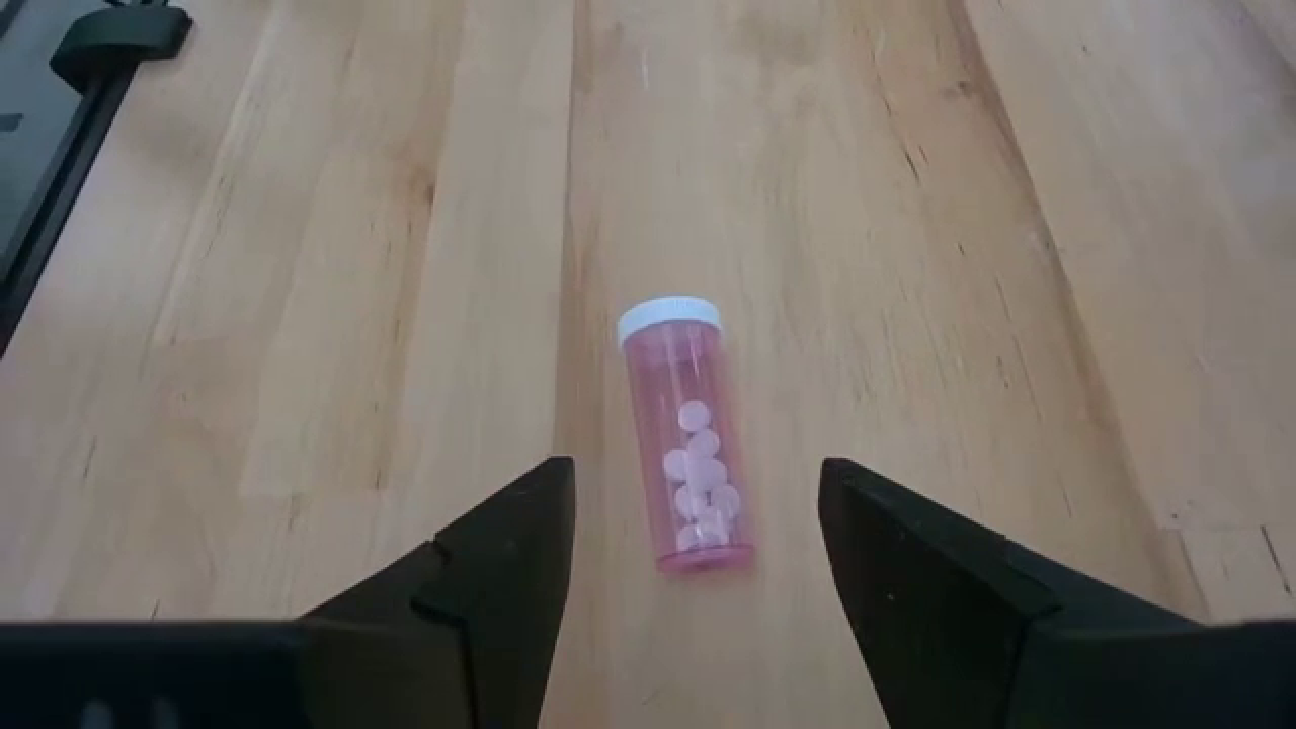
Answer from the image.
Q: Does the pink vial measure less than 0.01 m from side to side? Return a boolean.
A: false
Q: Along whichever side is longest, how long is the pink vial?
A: 0.064 m
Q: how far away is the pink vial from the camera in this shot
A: 0.162 m
